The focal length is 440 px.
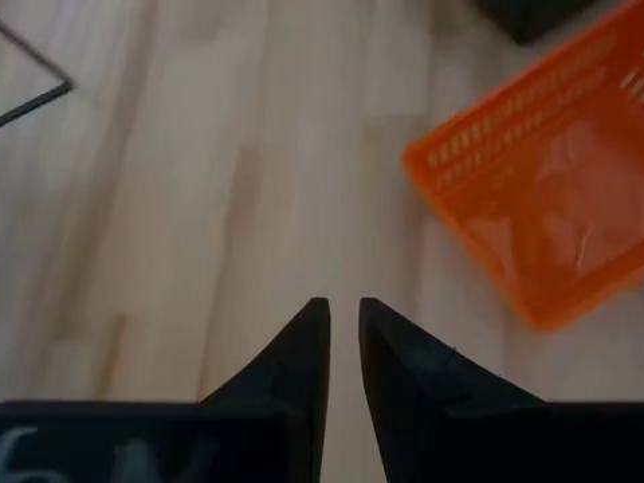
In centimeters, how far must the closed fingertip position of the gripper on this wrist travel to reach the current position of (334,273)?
17.9

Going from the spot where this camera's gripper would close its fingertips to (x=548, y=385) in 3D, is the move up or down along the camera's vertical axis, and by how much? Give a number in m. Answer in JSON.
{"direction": "down", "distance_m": 0.059}

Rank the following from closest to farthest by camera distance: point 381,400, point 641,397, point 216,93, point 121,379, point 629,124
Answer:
point 381,400 → point 641,397 → point 629,124 → point 121,379 → point 216,93

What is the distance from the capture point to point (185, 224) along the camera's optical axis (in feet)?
1.084

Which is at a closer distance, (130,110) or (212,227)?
(212,227)

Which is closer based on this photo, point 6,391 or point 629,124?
point 629,124

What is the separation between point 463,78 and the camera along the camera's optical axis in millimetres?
305

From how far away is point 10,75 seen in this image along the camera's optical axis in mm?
445

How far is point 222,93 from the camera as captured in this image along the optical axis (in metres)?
0.360

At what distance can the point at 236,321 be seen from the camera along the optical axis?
29.7 centimetres

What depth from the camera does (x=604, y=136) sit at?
267mm

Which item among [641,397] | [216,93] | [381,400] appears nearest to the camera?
[381,400]

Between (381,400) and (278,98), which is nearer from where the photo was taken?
(381,400)

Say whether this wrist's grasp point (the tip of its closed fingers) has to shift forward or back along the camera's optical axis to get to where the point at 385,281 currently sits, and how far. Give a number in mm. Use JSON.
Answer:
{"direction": "forward", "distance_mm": 168}

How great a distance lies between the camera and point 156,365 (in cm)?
30.4

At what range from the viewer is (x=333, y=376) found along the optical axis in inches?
10.63

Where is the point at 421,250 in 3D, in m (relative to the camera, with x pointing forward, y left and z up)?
(0.278, -0.063, -0.006)

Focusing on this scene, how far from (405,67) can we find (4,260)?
373mm

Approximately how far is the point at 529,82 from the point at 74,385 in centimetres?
36.3

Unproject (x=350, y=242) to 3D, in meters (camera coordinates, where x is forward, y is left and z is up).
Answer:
(0.292, -0.019, -0.001)

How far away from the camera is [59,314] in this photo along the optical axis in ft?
1.108

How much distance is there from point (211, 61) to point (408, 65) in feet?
0.559

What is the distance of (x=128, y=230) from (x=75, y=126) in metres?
0.132

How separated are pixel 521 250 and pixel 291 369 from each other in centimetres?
23.0

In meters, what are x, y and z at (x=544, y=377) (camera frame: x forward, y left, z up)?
(0.241, -0.122, -0.075)

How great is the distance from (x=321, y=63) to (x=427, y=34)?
0.082 m

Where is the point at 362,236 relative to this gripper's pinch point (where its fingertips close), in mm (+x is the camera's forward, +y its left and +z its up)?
(181, -20, 23)
